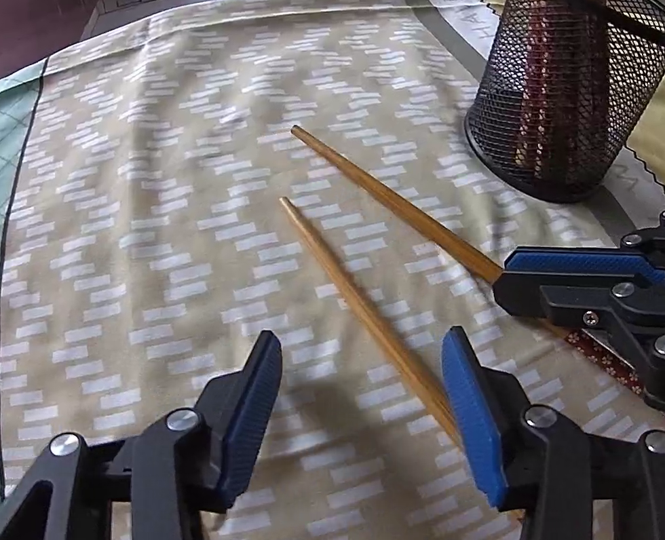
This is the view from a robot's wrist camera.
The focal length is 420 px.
Find the real distance, not the image one, between the spot at pixel (590, 321) and the spot at pixel (408, 197). No need to be exact. 9 cm
Compare the spot at pixel (185, 443) with the spot at pixel (182, 322): which one is closer to the camera? the spot at pixel (185, 443)
Between the spot at pixel (510, 443) and the spot at pixel (41, 245), which is further from where the shot was taken? the spot at pixel (41, 245)
